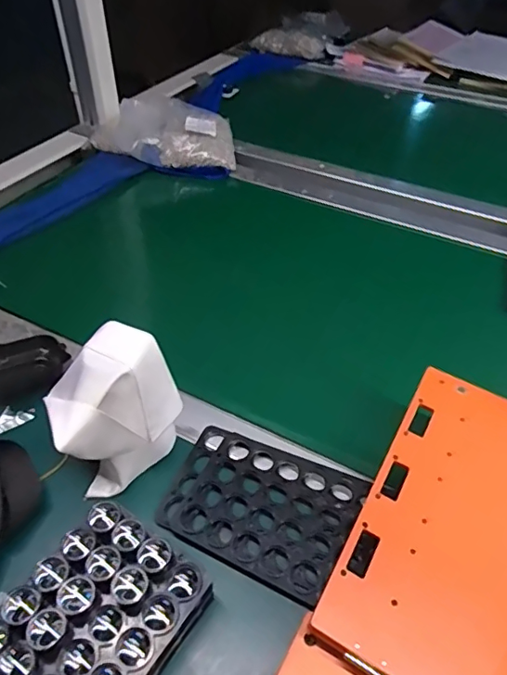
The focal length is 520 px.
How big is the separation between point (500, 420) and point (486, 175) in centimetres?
88.5

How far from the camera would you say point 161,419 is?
0.42 m

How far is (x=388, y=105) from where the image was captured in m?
1.12

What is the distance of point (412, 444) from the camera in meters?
0.39

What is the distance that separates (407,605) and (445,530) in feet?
0.19

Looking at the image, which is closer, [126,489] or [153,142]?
[126,489]

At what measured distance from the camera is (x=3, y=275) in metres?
0.73

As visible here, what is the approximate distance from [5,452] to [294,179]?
57.7 centimetres

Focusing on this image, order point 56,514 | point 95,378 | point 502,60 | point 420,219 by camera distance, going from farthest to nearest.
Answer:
point 502,60, point 420,219, point 56,514, point 95,378

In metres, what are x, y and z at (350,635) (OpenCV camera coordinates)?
(0.057, 0.177, 0.306)

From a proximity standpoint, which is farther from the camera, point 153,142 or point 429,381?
point 153,142

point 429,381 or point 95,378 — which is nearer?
point 95,378

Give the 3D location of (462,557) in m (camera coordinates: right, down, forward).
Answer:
(0.138, 0.145, 0.340)

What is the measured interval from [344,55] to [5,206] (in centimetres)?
83.6

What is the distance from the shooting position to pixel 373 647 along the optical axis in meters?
0.30

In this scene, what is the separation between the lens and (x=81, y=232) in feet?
2.68

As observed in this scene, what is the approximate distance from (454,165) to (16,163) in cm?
87.9

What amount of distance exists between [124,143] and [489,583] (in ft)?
2.53

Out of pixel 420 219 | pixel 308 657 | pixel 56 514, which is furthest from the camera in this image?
pixel 420 219

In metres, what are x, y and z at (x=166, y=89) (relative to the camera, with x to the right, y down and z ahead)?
(-0.182, -0.520, 1.082)

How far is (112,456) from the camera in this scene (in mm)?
398

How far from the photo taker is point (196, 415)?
0.48 meters

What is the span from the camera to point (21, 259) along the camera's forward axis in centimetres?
73.9
